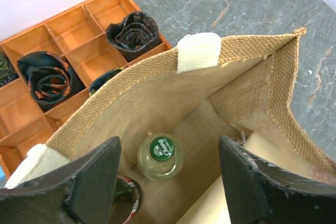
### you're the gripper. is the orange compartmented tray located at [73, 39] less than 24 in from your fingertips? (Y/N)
Y

